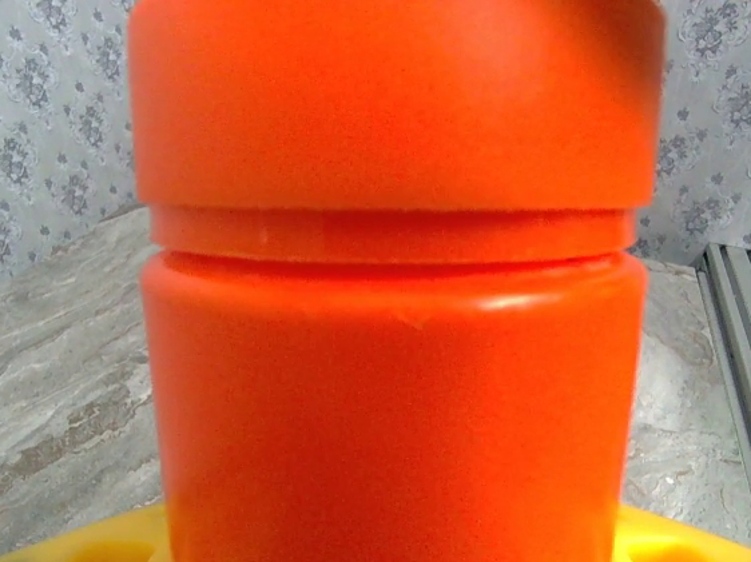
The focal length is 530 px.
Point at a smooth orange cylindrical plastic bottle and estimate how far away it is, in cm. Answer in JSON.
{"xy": [393, 290], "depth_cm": 4.3}
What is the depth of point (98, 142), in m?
0.655
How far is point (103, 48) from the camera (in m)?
0.635
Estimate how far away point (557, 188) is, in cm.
4.3
